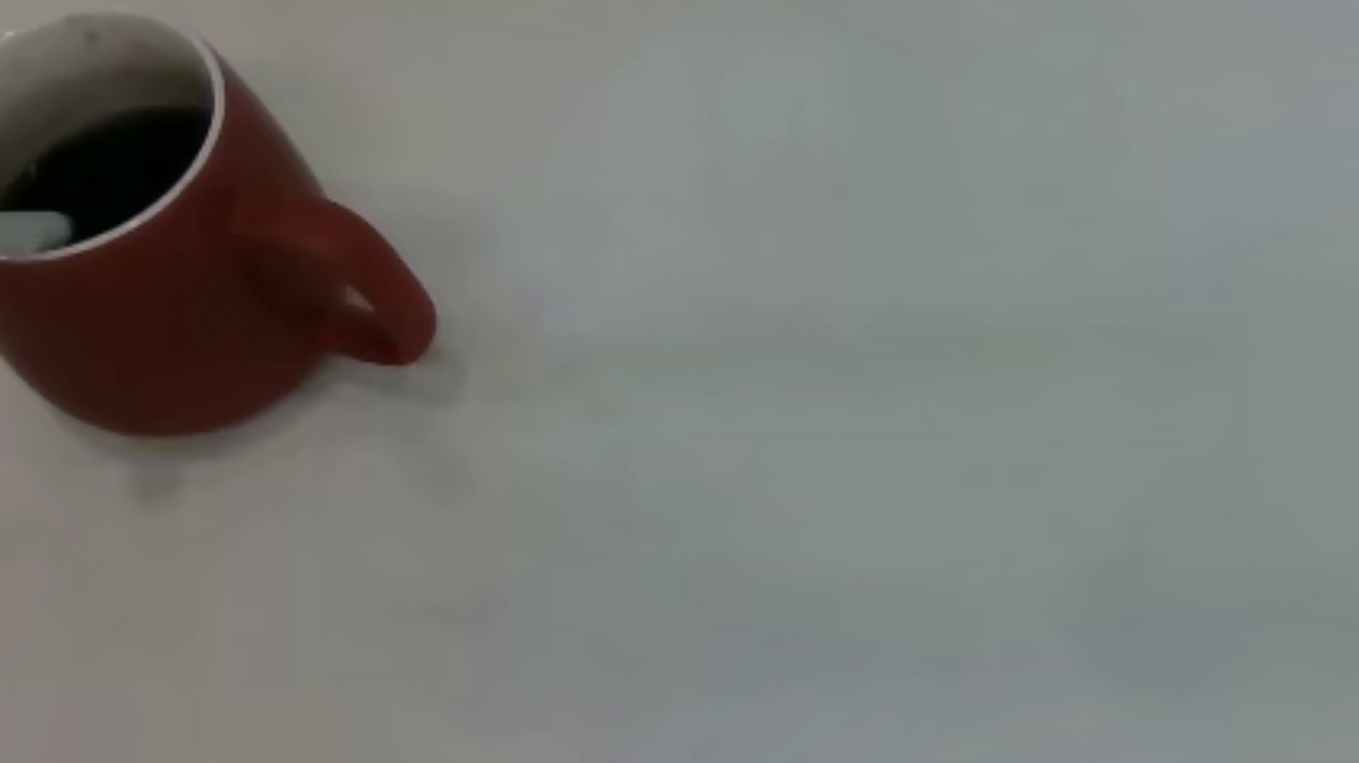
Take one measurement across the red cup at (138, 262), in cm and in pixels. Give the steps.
Physical size ≈ 10.0 cm
Edges: (16, 373), (283, 132)
Size in pixels = √((283 − 16)² + (373 − 132)²) = 360 px
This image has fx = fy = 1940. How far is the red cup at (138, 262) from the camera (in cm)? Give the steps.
Depth = focal length × physical size ÷ size in pixels = 1940 × 10.0 ÷ 360 = 53.9 cm
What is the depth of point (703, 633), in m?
0.518
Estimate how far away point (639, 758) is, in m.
0.500
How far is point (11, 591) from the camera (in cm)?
53.1
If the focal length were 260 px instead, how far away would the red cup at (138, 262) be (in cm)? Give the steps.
Depth = focal length × physical size ÷ size in pixels = 260 × 10.0 ÷ 360 = 7.2 cm
